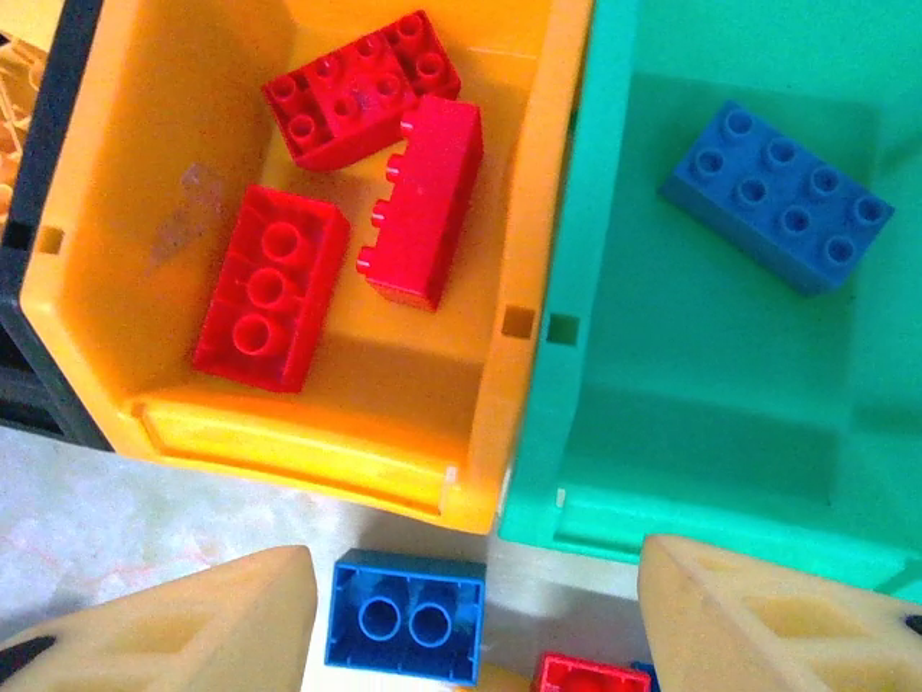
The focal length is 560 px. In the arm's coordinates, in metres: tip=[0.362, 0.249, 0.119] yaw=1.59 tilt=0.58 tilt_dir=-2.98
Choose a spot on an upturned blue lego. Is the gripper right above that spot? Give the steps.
Upturned blue lego: pixel (406, 616)
Going straight down, the gripper lands at: (495, 512)
Offset right in the image ≈ -0.031 m
Offset up in the image ≈ -0.036 m
Image right, in the arm's axes = (cos(yaw), sin(yaw)) = (cos(1.59), sin(1.59)) = (-0.019, 1.000)
Image up, in the arm's axes = (-sin(yaw), cos(yaw)) = (-1.000, -0.019)
Move = offset right × image right + offset up × image up = -0.031 × (-0.019, 1.000) + (-0.036) × (-1.000, -0.019) = (0.037, -0.030) m
New position = tip + move = (0.362, 0.249) + (0.037, -0.030) = (0.399, 0.219) m
Length of the move = √(0.037² + (-0.030)²) = 0.048 m
Lined up (within 0.02 m)? 0.048 ≥ 0.02, so no
